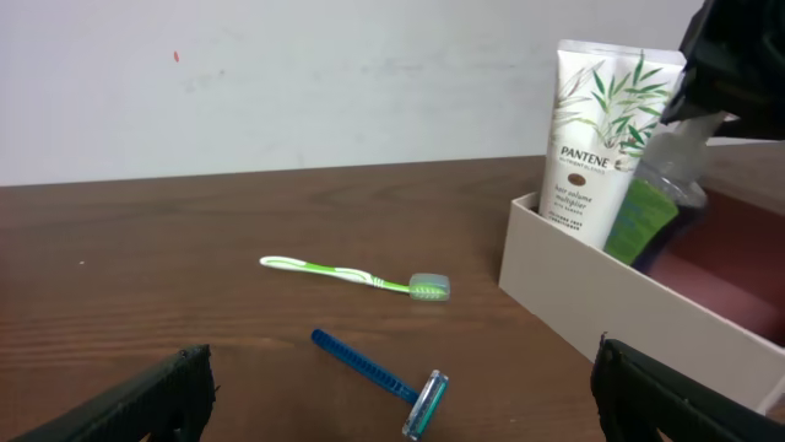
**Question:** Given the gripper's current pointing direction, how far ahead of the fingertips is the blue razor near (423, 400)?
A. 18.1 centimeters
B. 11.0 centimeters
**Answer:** B.

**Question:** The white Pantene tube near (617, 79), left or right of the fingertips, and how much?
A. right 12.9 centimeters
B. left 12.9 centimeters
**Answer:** A.

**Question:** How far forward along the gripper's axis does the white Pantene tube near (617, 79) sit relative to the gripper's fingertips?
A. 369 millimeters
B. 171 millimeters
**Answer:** B.

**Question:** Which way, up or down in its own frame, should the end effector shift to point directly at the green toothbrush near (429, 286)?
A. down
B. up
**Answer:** A.

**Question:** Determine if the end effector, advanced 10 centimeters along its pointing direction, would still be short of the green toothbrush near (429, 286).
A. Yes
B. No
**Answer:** A.

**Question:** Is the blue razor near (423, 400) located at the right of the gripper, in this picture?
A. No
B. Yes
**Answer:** B.

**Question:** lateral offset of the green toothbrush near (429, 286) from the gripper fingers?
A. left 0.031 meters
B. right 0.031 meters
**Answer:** B.

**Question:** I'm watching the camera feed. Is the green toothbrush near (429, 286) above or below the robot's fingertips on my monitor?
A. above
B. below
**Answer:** A.

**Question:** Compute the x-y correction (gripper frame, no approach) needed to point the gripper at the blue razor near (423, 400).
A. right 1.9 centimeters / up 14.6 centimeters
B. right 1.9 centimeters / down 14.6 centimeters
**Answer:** B.

